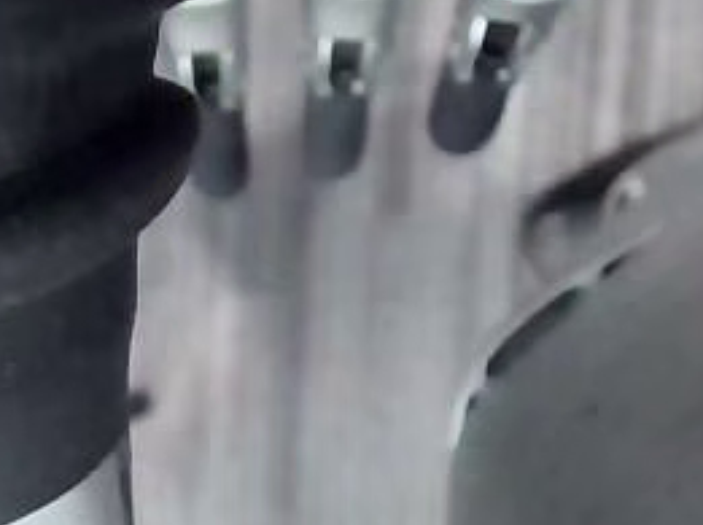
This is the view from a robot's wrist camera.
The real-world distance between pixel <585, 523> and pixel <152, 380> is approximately 23.8 in.
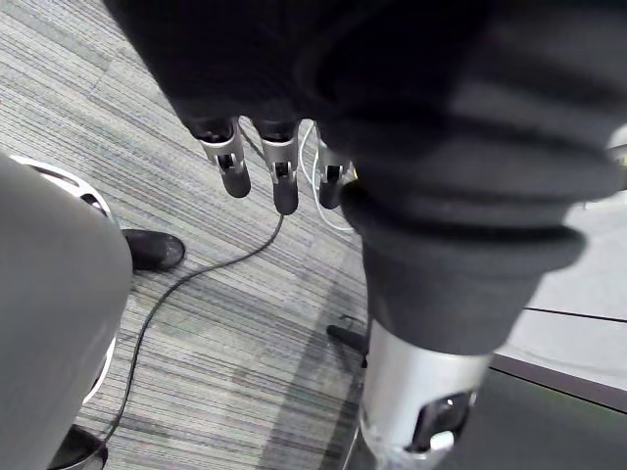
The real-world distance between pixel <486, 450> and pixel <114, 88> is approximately 28.6 in.
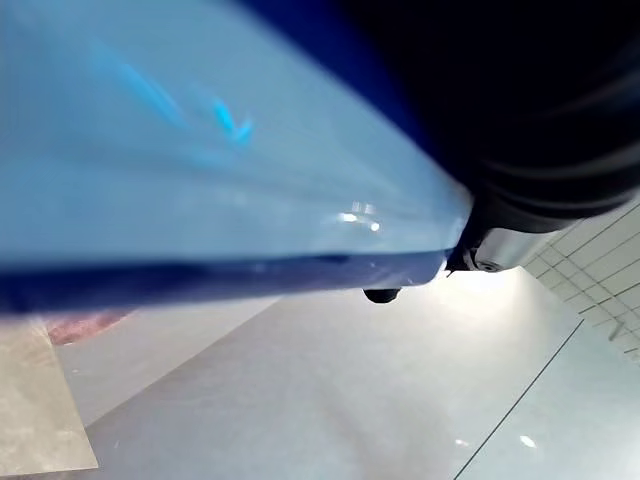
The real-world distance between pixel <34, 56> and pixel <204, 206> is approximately 1.3 in.
